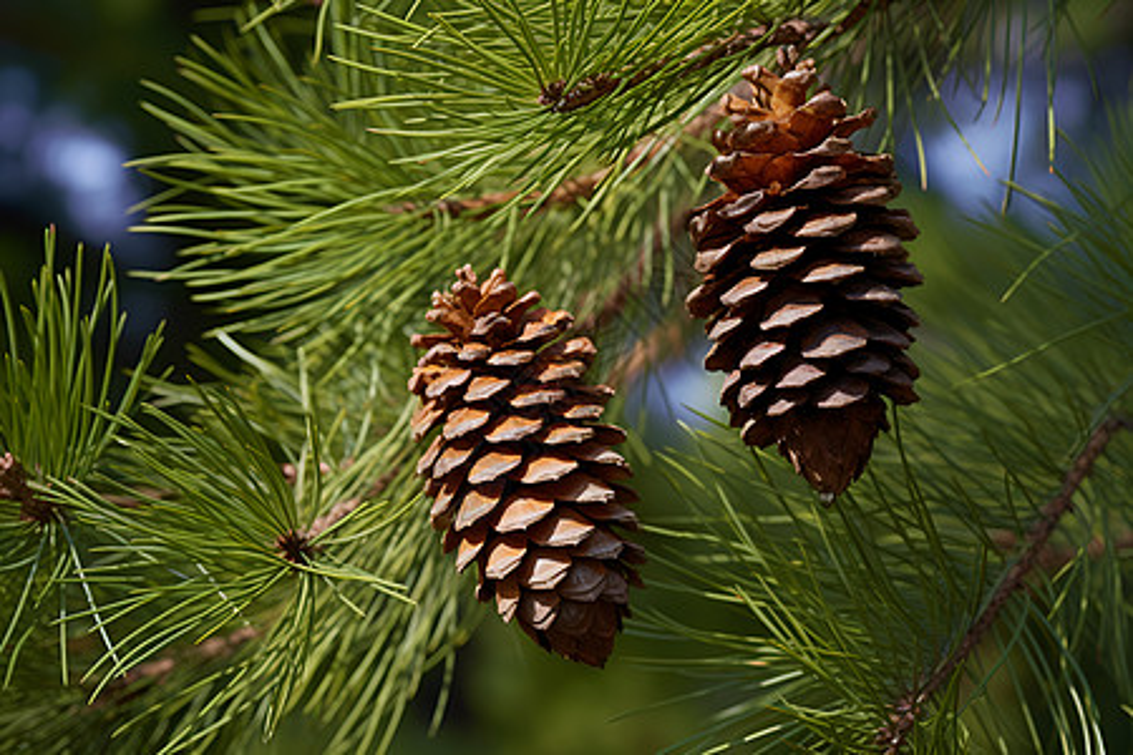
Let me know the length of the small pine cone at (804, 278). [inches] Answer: 3.5 inches.
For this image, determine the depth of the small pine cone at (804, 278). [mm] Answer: 344 millimetres.
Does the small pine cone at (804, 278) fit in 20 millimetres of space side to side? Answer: No.
